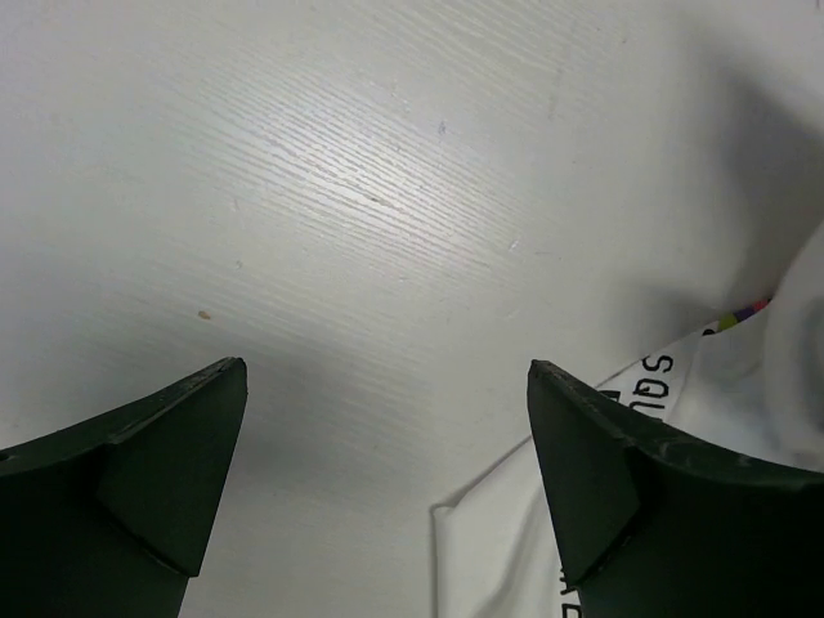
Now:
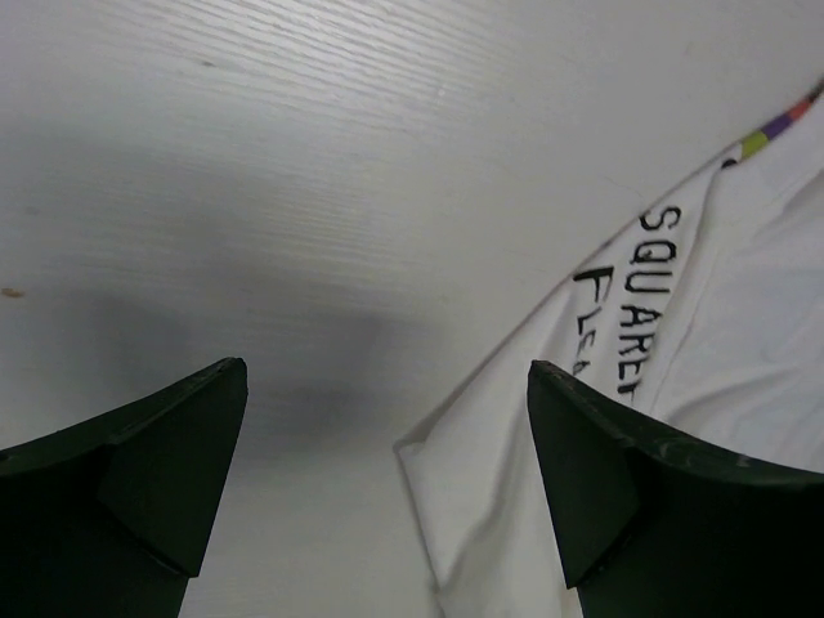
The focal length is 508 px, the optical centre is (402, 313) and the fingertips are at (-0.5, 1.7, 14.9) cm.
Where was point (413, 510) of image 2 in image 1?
[434, 573]
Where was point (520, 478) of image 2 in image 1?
[529, 563]
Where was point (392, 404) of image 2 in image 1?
[432, 468]
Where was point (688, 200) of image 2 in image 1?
[677, 353]
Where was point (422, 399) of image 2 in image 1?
[460, 469]
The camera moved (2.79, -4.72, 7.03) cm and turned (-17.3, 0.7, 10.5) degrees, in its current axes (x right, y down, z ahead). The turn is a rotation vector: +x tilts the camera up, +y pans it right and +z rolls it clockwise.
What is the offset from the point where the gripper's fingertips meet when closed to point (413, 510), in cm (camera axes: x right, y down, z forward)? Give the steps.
Match in image 1: (434, 573)
Lens distortion: small
Without the rotation = (434, 573) rotated by (17.3, -0.7, -10.5) degrees = (454, 393)
Parallax in y = 393 - 510 = -117 px
Pixels from centre = 393 - 313 = 80 px
Depth = (focal length * move down - pixels from centre * move ahead) / parallax = (508 * (-4.72) - 80 * 7.03) / (-117) = (-2397.76 - 562.4) / (-117) = -2960.16 / (-117) = 25.3 cm
Right of the camera = (x - centre x) * depth / focal length = (413 - 402) * 25.3 / 508 = 0.5 cm
Down from the camera = (y - centre y) * depth / focal length = (510 - 313) * 25.3 / 508 = 9.8 cm
Offset = (right, down, depth) - fingertips = (0.5, 9.8, 25.3) - (-0.5, 1.7, 14.9) = (1.0, 8.1, 10.4) cm
If I closed now, would that point be between the fingertips? no
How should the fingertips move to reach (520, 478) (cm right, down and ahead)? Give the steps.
Match in image 1: (529, 563)
Lens distortion: small
Without the rotation = (529, 563) rotated by (17.3, -0.7, -10.5) degrees = (538, 369)
Parallax in y = 369 - 478 = -109 px
Pixels from centre = 369 - 313 = 56 px
Depth = (focal length * move down - pixels from centre * move ahead) / parallax = (508 * (-4.72) - 56 * 7.03) / (-109) = (-2397.76 - 393.68) / (-109) = -2791.44 / (-109) = 25.6 cm
Right of the camera = (x - centre x) * depth / focal length = (520 - 402) * 25.6 / 508 = 5.9 cm
Down from the camera = (y - centre y) * depth / focal length = (478 - 313) * 25.6 / 508 = 8.3 cm
Offset = (right, down, depth) - fingertips = (5.9, 8.3, 25.6) - (-0.5, 1.7, 14.9) = (6.4, 6.6, 10.7) cm
If I closed now, would that point be between the fingertips? no
